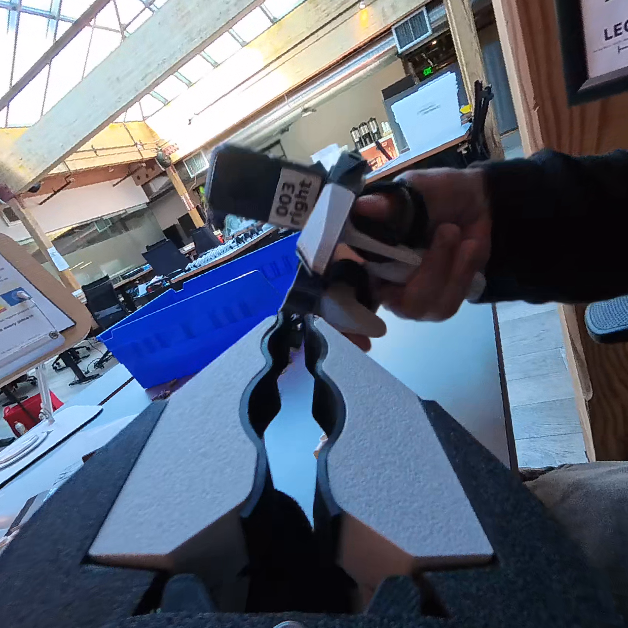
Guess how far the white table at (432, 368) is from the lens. Approximately 13 inches.
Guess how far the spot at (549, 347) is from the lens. Approximately 63 inches.
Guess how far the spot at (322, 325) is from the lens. Approximately 5 inches.
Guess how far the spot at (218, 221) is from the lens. Approximately 163 inches.
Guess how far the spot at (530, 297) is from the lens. Approximately 12 inches.
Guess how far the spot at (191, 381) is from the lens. Approximately 4 inches.
